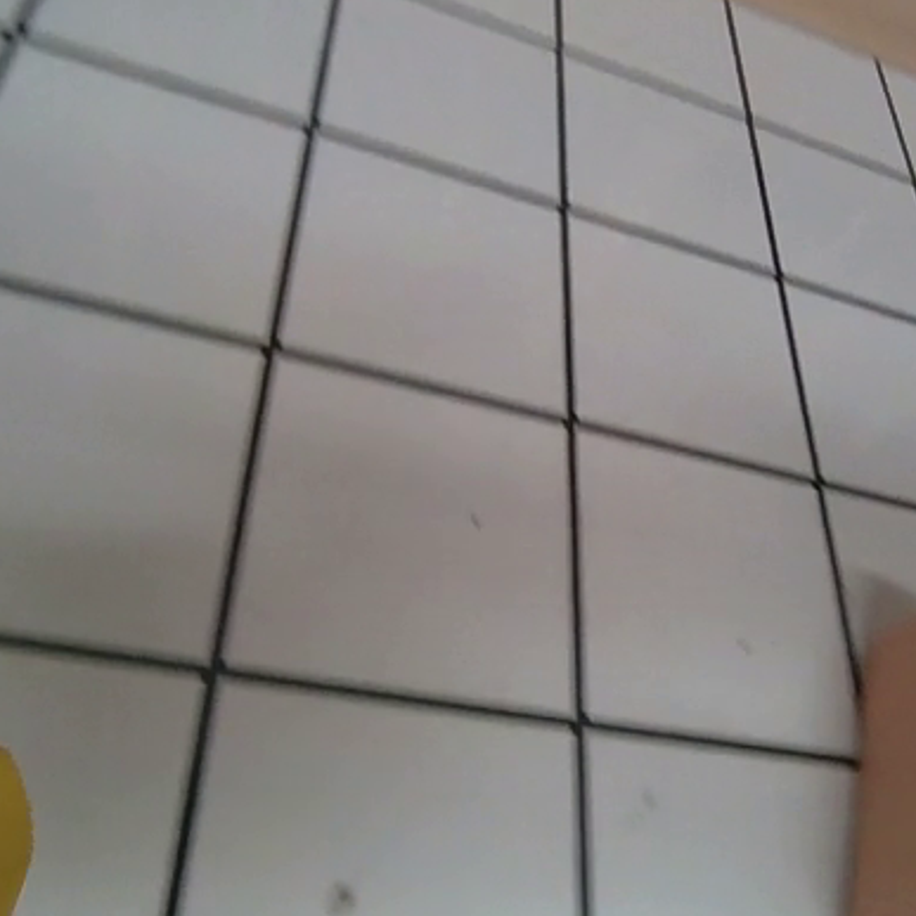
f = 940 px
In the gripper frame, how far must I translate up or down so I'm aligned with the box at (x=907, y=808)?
0.132 m down

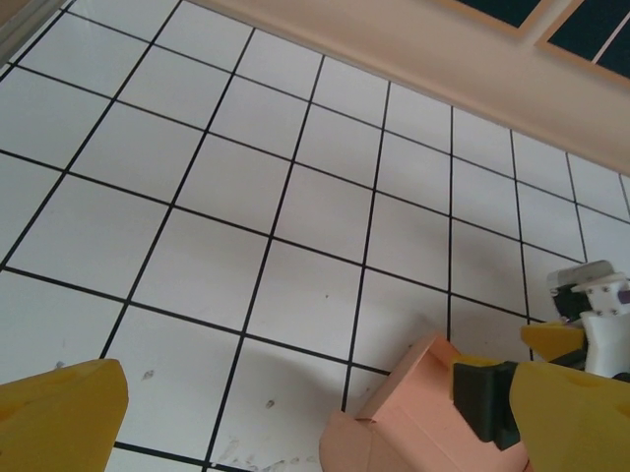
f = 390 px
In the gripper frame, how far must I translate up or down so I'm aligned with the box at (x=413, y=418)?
0.225 m down

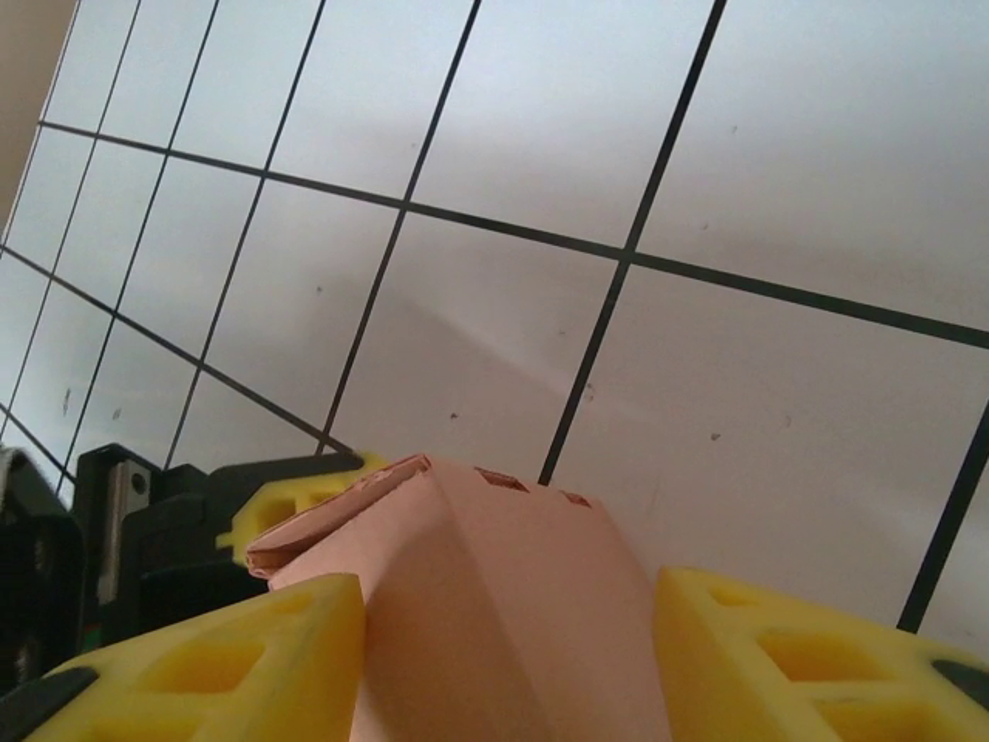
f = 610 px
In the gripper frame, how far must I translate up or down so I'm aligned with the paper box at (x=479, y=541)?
0.003 m up

